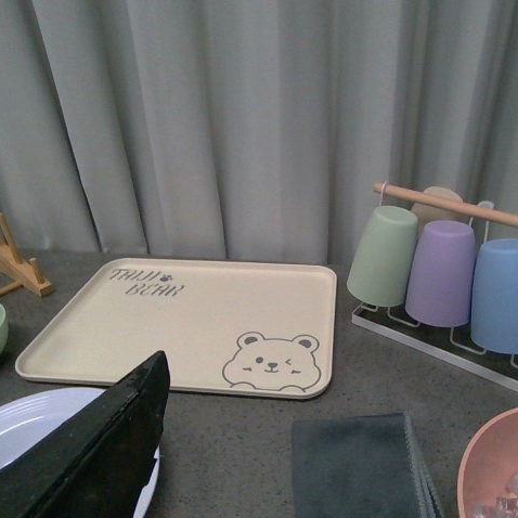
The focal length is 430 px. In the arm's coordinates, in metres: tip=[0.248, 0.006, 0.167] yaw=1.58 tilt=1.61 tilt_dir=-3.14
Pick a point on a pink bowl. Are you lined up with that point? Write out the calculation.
Pink bowl: at (497, 465)
Where the gripper would land, going straight down: below the image
Gap right in the image ≈ 0.143 m
Gap up in the image ≈ 0.152 m
Image right, in the arm's axes = (cos(yaw), sin(yaw)) = (cos(1.58), sin(1.58)) = (-0.009, 1.000)
Image up, in the arm's axes = (-sin(yaw), cos(yaw)) = (-1.000, -0.009)
Move = gap right · image right + gap up · image up = 0.143 · (-0.009, 1.000) + 0.152 · (-1.000, -0.009) = (-0.153, 0.142) m
New position = tip + move = (0.248, 0.006) + (-0.153, 0.142) = (0.095, 0.148) m
Distance to move = √((-0.153)² + 0.142²) = 0.209 m
Lined up (within 0.02 m)? 0.209 ≥ 0.02, so no
